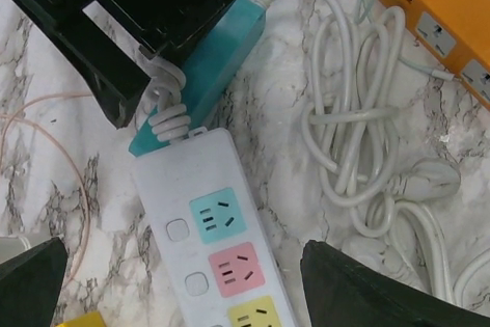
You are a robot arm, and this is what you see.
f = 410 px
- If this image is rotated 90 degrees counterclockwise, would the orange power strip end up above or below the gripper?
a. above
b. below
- a
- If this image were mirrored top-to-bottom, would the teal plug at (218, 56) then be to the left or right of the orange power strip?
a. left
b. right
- a
